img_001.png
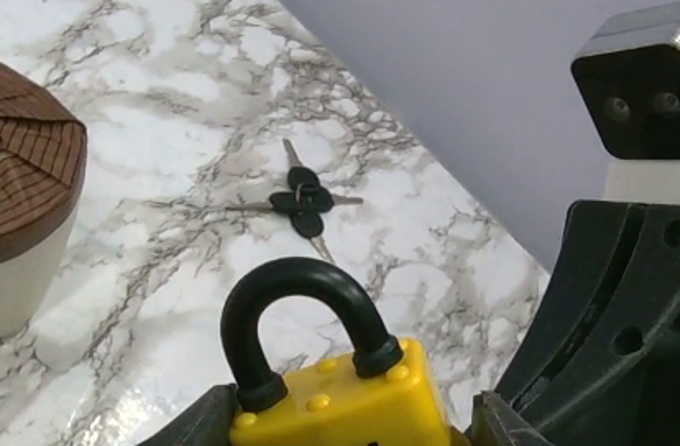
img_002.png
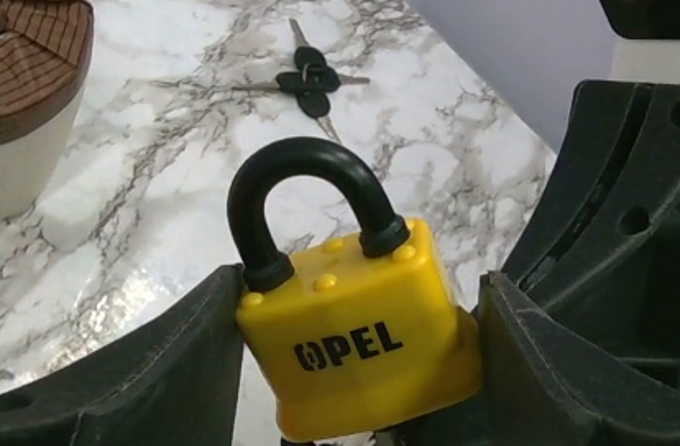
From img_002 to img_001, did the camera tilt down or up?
up
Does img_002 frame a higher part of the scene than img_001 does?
no
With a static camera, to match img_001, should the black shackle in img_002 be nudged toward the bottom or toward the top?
toward the bottom
